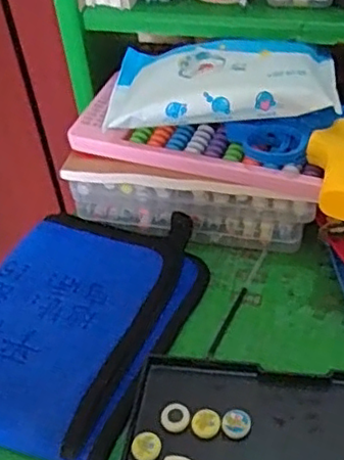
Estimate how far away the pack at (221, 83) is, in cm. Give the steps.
Endpoints: (112, 89), (334, 72)
True size: about 16.7 cm
Apparent size = sqrt((334 - 112)^2 + (89 - 72)^2) = 223 px
Focal length: about 640 px
Distance from the camera = focal length * true size / apparent size = 640 * 16.7 / 223 = 47.9 cm
